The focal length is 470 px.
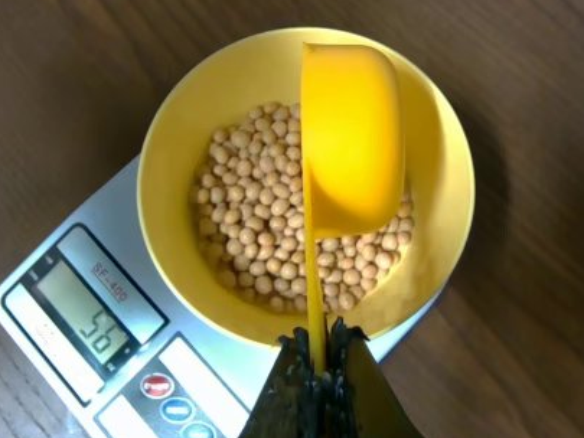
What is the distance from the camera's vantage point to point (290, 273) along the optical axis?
0.630ft

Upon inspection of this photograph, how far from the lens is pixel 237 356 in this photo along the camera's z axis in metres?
0.212

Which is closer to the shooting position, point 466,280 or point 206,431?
point 206,431

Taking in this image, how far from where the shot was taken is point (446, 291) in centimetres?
23.6

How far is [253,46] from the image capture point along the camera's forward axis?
180 millimetres

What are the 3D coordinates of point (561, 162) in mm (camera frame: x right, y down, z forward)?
(147, -31, 248)

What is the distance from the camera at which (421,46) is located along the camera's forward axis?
26.6 cm

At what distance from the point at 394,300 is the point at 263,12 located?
19.2cm

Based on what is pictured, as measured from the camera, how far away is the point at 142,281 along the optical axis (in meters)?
0.222

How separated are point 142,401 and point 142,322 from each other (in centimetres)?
3.5

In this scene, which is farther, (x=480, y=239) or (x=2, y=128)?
(x=2, y=128)

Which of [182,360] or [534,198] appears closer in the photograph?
[182,360]

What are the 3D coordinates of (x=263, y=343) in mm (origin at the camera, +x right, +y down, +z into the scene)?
(-9, 40, 153)

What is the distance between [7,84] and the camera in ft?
0.892

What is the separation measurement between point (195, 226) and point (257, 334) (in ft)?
0.185

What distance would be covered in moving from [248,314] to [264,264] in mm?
24

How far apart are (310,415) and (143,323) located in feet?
0.562

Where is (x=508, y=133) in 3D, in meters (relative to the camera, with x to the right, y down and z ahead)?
(0.120, -0.047, 0.253)

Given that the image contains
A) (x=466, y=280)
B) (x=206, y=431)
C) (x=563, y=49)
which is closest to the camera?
(x=206, y=431)

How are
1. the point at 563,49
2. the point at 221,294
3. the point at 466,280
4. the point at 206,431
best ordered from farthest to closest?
the point at 563,49
the point at 466,280
the point at 206,431
the point at 221,294

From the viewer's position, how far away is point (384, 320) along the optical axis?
16.2cm

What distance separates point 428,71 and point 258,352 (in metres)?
0.179

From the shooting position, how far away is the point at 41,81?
27.2cm
